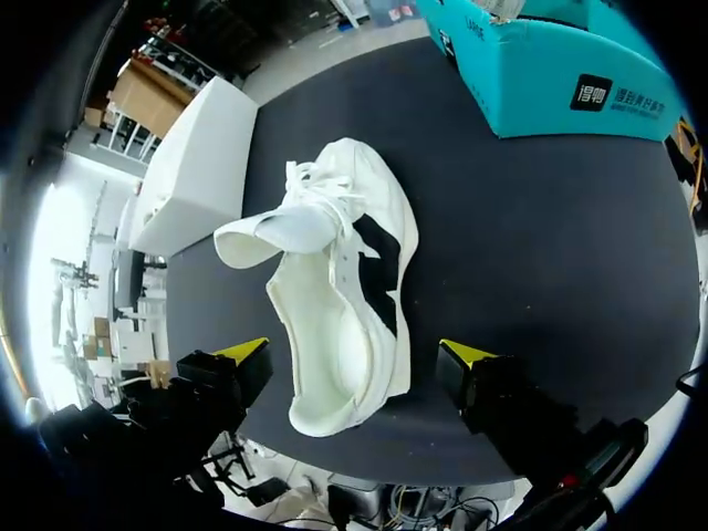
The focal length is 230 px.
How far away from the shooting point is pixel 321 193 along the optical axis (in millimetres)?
181

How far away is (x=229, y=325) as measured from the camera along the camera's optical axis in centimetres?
35.0

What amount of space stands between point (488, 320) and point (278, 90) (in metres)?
2.528

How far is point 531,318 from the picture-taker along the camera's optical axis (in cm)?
17.4

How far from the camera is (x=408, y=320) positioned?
22.8 cm

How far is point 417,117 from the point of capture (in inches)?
10.14

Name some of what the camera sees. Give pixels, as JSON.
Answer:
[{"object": "dark table", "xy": [575, 245]}]

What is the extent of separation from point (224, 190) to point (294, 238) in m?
0.303

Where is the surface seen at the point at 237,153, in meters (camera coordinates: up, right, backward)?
(0.204, -0.224, -0.369)

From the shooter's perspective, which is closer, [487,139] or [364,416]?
[364,416]

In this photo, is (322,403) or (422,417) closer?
(322,403)

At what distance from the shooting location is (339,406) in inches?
6.28

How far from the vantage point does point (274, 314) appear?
30.5 centimetres

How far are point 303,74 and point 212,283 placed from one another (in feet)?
7.260

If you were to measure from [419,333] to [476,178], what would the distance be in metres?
0.174

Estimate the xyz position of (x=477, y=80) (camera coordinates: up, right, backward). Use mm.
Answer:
(205, 138, -179)

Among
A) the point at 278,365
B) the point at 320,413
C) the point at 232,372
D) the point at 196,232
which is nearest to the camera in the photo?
the point at 232,372

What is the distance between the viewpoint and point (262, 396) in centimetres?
29.8
